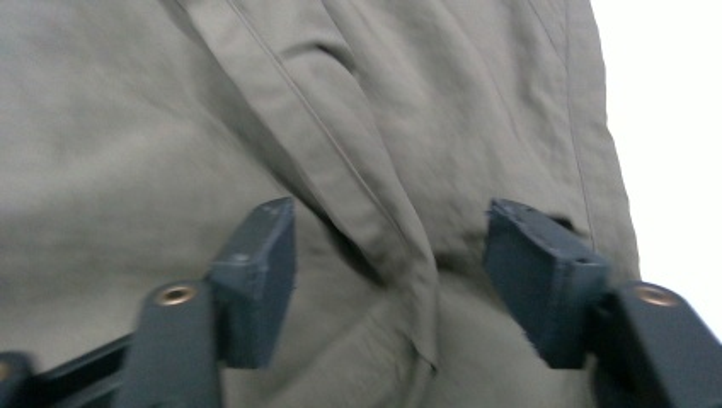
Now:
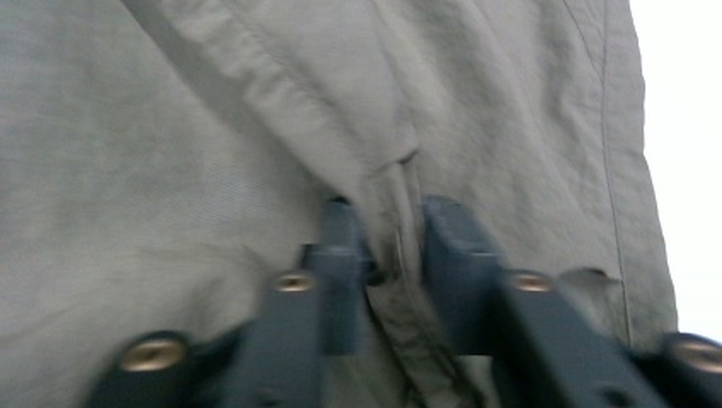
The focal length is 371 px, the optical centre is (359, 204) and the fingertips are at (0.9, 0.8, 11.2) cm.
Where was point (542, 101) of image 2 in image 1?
[514, 88]
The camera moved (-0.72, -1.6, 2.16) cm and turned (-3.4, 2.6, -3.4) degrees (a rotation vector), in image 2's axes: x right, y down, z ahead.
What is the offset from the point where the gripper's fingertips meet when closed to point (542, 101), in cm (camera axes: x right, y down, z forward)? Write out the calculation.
Match in image 1: (514, 88)
Lens distortion: small
Without the rotation = (514, 88) rotated by (3.4, -2.6, 3.4) degrees = (505, 75)
Shift in x = 505 - 542 = -37 px
Pixels from centre = 505 - 359 = 146 px
Depth = (focal length × move right - pixels from centre × move ahead) / shift = (371 × (-0.72) - 146 × 2.16) / (-37) = (-267.12 - 315.36) / (-37) = -582.48 / (-37) = 15.7 cm
Right of the camera = (x - centre x) × depth / focal length = (542 - 359) × 15.7 / 371 = 7.7 cm
Down from the camera = (y - centre y) × depth / focal length = (101 - 204) × 15.7 / 371 = -4.4 cm
From the fingertips = (right, down, depth) - fingertips = (7.7, -4.4, 15.7) - (0.9, 0.8, 11.2) = (6.8, -5.2, 4.5) cm
Would closing now pinch that exact spot? no
